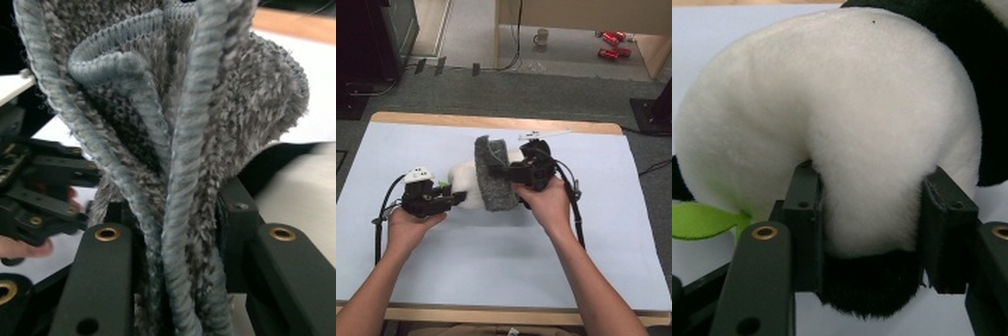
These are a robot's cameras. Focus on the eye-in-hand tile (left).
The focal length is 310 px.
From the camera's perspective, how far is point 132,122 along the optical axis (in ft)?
0.253

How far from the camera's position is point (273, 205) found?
25.9 centimetres

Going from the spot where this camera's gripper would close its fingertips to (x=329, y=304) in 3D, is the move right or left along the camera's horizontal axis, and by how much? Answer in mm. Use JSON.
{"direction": "right", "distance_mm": 24}

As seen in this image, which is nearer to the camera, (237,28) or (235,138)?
(237,28)

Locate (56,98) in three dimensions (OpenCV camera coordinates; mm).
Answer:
(-27, -17, 72)

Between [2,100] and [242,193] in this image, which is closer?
[242,193]

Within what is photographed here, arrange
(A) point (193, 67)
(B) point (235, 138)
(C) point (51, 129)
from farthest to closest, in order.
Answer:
(C) point (51, 129) → (B) point (235, 138) → (A) point (193, 67)

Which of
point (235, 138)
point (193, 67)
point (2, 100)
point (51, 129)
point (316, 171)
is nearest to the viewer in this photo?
point (193, 67)

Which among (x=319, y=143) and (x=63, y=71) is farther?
(x=319, y=143)

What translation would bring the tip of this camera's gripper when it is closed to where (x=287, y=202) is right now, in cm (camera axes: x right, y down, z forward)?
(9.6, 2.2, 14.5)

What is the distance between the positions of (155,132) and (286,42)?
14.23 inches

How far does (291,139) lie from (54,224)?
8.92 inches

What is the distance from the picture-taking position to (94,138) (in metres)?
0.073

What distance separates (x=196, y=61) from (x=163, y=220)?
38 millimetres

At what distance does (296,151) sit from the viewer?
0.935 ft

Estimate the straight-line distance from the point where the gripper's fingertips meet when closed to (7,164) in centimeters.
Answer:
13.7

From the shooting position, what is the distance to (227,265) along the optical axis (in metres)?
0.078

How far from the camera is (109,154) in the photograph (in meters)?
0.074

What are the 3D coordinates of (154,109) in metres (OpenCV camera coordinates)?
(-0.003, -0.014, 0.075)

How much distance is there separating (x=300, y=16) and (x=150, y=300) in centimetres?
46.4

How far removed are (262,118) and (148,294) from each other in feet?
0.189

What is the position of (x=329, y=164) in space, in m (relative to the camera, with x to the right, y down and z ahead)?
(0.138, -0.003, 0.266)

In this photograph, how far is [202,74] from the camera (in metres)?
0.064

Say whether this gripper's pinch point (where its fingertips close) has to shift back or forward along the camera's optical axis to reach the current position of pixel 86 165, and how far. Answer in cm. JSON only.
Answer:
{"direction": "forward", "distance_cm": 11.4}

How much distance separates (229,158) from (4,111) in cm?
15.3

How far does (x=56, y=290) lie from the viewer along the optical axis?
6.6 centimetres

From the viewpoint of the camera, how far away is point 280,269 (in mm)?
61
